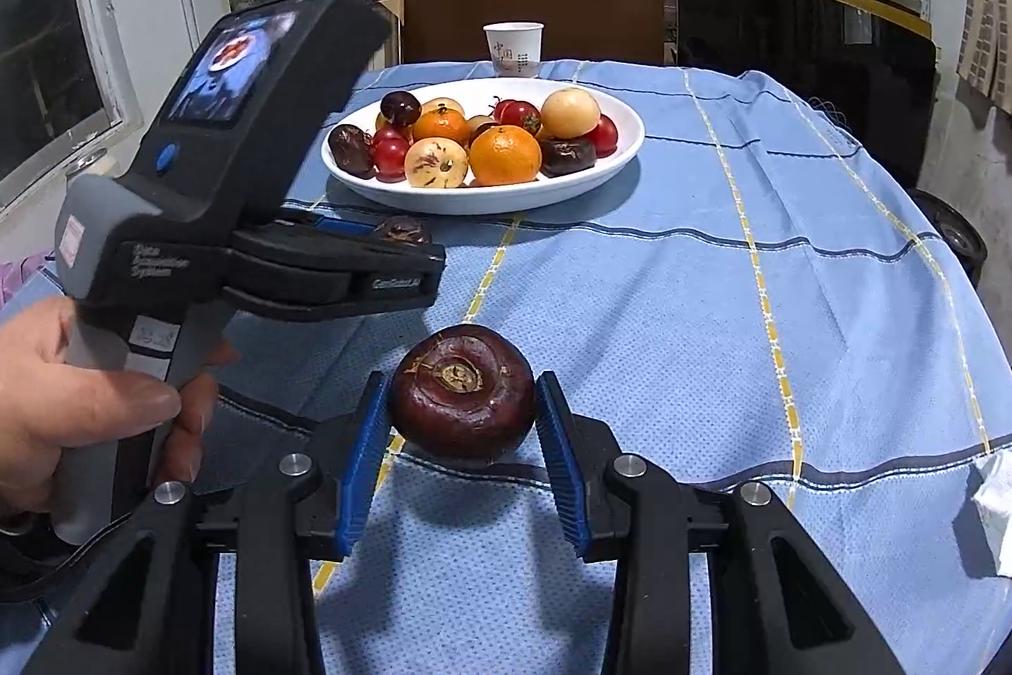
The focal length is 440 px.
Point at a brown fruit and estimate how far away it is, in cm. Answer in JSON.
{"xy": [460, 396], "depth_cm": 11.2}
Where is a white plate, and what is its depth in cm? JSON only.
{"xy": [475, 96], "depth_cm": 42.2}
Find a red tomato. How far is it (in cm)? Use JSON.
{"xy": [604, 137], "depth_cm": 30.4}
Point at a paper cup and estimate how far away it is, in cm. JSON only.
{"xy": [515, 42], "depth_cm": 45.7}
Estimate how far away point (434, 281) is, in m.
0.157
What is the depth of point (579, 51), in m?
1.154
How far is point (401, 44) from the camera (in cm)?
126.6
